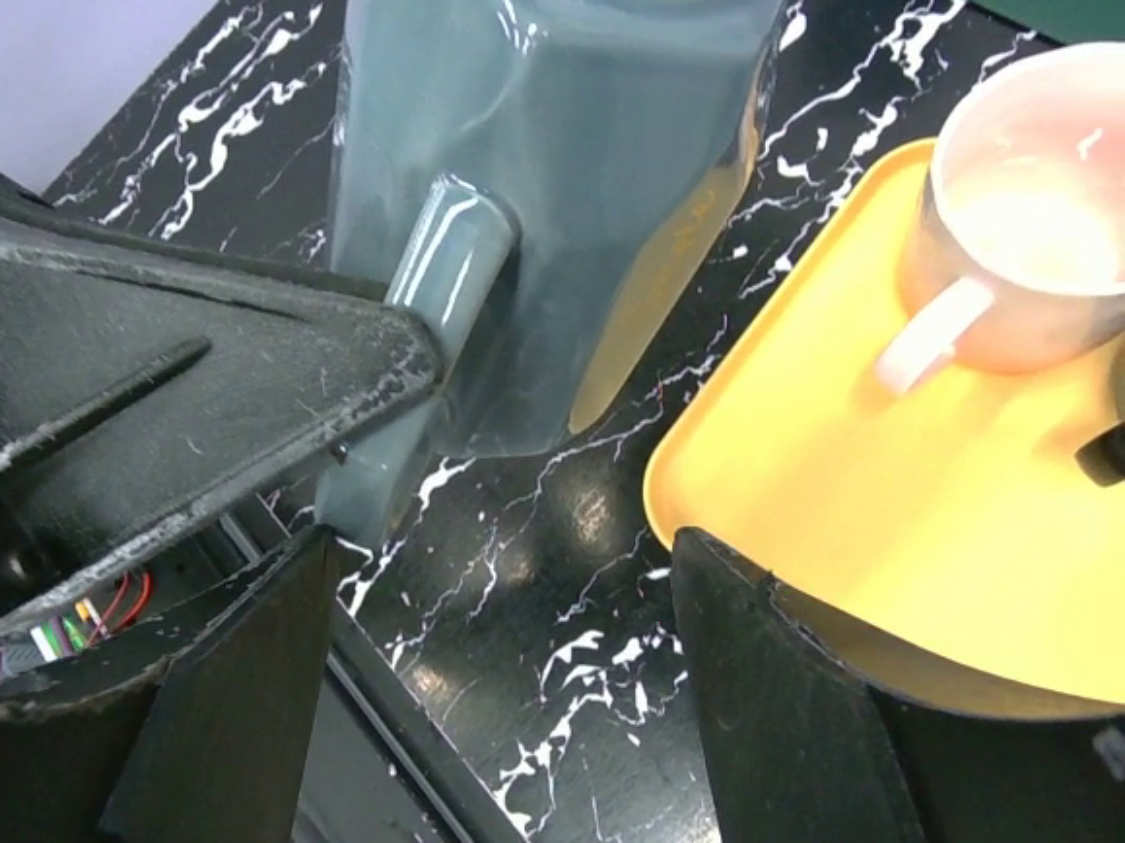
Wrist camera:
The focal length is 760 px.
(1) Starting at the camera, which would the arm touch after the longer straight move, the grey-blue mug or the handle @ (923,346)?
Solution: the handle
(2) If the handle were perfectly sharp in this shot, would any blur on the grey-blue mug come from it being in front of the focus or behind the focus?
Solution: in front of the focus
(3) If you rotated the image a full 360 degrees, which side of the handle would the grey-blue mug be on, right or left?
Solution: left
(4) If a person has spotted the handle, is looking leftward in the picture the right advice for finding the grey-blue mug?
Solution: yes
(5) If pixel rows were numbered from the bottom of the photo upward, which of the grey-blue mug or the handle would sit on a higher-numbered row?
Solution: the grey-blue mug
